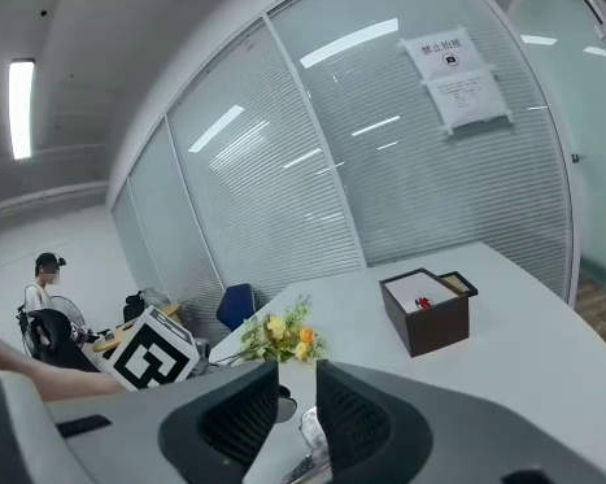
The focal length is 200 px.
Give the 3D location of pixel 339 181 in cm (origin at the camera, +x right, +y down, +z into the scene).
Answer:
(17.4, -29.5, 93.0)

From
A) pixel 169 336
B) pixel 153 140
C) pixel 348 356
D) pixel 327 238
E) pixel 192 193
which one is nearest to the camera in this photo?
pixel 169 336

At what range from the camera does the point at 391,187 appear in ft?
2.801

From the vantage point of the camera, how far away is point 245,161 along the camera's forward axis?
1.137 meters

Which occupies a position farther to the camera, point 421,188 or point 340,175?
point 340,175

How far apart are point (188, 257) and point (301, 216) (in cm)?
117.2

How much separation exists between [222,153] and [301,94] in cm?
62.0

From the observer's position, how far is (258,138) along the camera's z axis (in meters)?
1.068

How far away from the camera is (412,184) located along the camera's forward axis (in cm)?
81.3

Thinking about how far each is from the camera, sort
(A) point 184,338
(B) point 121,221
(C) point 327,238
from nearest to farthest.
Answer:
(A) point 184,338 → (C) point 327,238 → (B) point 121,221

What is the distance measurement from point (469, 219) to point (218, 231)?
1.480 meters

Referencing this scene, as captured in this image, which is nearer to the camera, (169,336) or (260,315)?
(169,336)

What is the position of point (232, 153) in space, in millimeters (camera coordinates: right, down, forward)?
(-435, -566, 1164)

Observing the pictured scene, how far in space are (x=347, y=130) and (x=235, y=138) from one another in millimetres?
683

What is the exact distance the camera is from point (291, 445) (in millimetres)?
205

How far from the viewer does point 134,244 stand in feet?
6.898

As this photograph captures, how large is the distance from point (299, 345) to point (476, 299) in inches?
18.17

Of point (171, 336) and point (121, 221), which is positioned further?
point (121, 221)

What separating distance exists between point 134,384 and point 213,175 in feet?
4.548

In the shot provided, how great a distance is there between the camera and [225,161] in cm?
120.1

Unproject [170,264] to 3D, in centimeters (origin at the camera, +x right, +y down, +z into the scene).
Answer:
(-136.1, 19.9, 176.8)

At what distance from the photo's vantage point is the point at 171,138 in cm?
137.0

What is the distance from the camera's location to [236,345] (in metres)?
0.580
